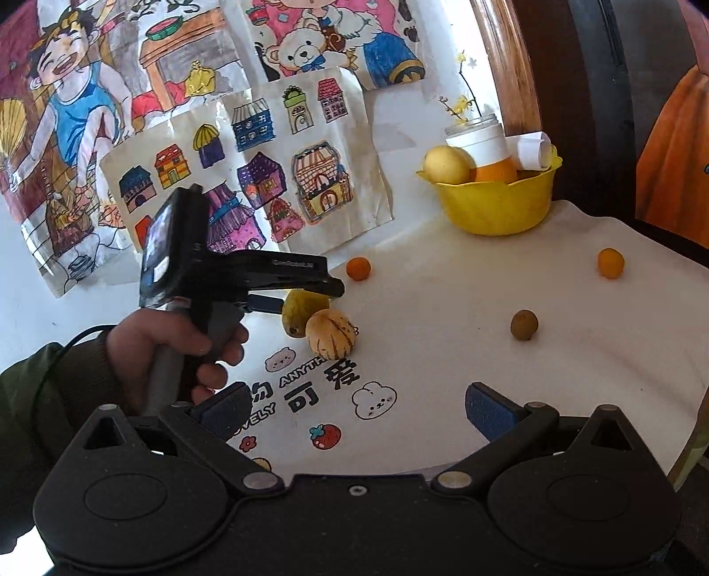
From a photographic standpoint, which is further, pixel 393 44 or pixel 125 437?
pixel 393 44

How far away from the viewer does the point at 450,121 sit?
1.563ft

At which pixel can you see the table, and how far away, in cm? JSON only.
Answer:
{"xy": [443, 355], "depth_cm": 30.2}

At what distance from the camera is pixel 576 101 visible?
413mm

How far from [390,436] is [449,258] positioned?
10.19 inches

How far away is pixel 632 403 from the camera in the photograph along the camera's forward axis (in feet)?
0.600

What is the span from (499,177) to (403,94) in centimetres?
19.8

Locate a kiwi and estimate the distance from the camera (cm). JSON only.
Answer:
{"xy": [524, 324], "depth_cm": 27.4}

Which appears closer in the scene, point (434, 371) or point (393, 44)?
point (434, 371)

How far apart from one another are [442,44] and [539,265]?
39.6 centimetres

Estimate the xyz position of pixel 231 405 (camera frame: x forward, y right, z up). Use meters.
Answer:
(0.108, -0.045, -0.035)

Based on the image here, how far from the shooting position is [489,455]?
0.064 metres

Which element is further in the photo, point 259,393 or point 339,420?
point 259,393

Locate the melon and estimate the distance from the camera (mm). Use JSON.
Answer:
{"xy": [331, 333], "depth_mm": 317}

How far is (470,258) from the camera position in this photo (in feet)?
1.339

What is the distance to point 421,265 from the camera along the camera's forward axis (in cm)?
43.1

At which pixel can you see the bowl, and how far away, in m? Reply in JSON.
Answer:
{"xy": [494, 208], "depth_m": 0.377}

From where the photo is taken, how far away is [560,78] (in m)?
0.378

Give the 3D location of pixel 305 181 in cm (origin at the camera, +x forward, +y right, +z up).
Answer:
(42.0, -7.1, 16.7)

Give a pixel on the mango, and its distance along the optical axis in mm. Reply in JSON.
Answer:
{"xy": [301, 313], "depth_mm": 357}

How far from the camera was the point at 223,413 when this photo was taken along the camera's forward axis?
0.101m

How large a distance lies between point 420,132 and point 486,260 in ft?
0.782
